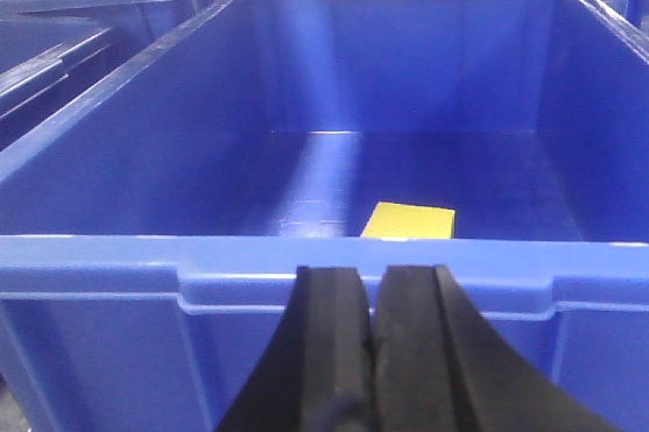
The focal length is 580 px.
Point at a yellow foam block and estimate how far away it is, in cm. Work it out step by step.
Pixel: (392, 219)
Edges: (370, 219), (454, 221)
Size in the image = sqrt((454 - 370)**2 + (221 - 219)**2) = 84 px
Real size ~ 5.5 cm
Depth = focal length * real size / size in the image = 580 * 5.5 / 84 = 38.0 cm
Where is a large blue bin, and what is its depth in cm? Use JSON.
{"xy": [296, 108], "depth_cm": 66.0}
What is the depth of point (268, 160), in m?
0.611
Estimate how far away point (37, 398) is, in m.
0.215
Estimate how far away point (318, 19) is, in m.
0.620
